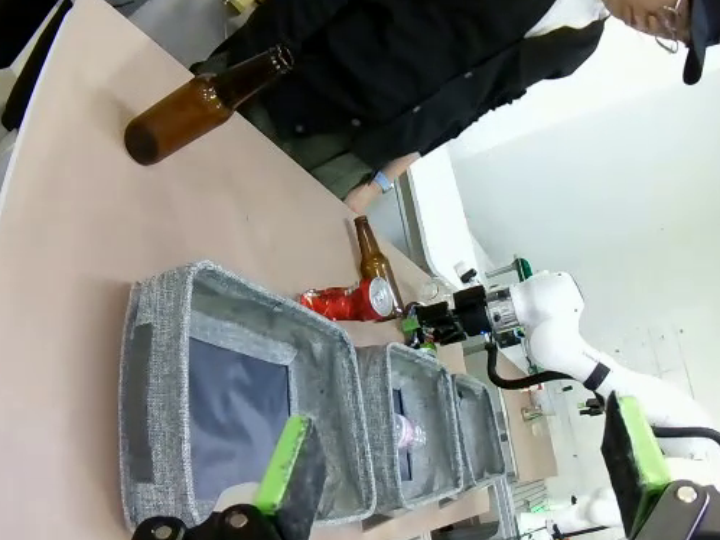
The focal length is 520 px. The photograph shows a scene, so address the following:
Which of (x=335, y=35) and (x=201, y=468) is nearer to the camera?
(x=201, y=468)

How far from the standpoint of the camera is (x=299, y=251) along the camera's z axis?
758 millimetres

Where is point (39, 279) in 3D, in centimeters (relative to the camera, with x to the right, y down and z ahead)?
(-25.5, 0.7, 36.3)

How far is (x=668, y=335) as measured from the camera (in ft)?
11.480

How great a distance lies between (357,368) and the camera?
61.7cm

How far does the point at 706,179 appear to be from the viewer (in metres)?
3.125

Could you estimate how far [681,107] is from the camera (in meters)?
2.548

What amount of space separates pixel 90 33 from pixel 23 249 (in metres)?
0.268

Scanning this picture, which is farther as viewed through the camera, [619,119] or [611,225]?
[611,225]

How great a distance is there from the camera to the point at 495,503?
1.924 meters

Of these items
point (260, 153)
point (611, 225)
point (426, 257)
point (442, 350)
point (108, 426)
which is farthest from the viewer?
point (611, 225)

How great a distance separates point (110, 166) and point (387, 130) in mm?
536

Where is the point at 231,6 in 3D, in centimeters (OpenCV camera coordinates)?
(-65.6, -133.6, 237.5)

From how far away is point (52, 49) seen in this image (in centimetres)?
42.6

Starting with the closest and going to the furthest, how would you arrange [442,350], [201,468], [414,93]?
[201,468]
[414,93]
[442,350]

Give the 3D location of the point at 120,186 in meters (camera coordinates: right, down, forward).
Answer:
(-0.235, -0.082, 0.473)

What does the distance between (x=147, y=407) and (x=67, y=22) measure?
0.399 metres

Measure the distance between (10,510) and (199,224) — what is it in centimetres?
37.1

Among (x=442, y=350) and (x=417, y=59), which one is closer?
(x=417, y=59)

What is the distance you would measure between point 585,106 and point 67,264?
278.4 cm

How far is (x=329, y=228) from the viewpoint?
0.879 m

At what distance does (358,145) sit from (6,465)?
774 millimetres

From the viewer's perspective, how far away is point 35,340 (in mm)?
343
